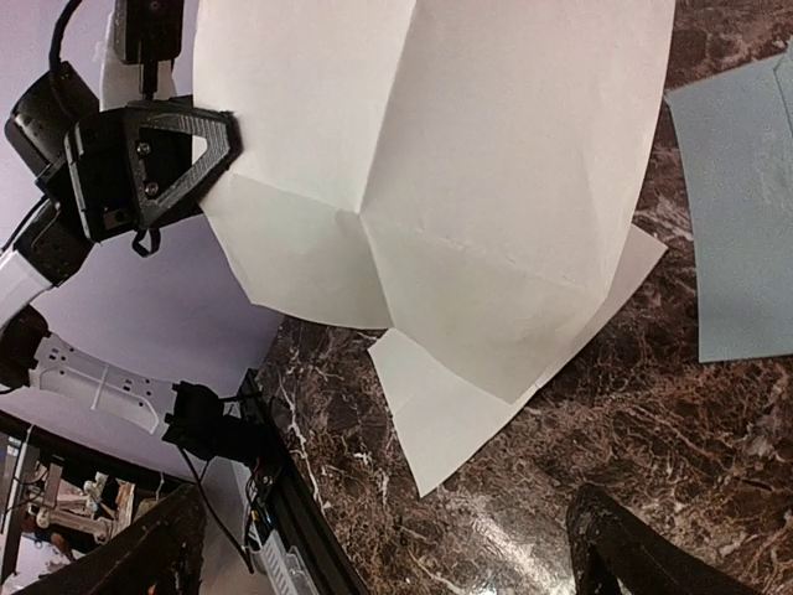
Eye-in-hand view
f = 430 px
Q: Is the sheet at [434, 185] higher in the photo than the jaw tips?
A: Yes.
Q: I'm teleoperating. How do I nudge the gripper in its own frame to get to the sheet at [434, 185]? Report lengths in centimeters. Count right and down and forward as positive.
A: 1.6, -6.2, 7.7
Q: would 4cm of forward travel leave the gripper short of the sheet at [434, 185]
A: Yes.
